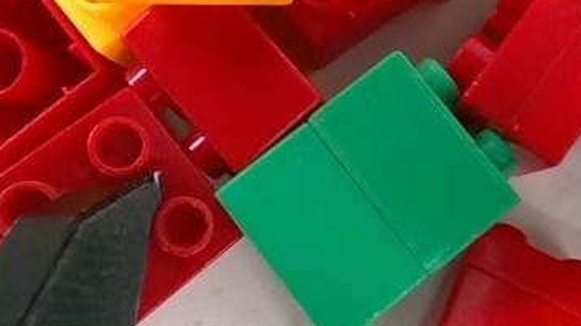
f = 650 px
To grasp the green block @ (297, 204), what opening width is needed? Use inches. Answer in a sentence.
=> Width-wise, the green block @ (297, 204) comes in at 0.7 in.
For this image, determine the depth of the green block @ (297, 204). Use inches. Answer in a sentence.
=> Seen from the camera, the green block @ (297, 204) lies at a depth of 4.0 in.
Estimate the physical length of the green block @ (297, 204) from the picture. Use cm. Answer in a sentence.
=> The longest measurement of the green block @ (297, 204) is around 3.0 cm.
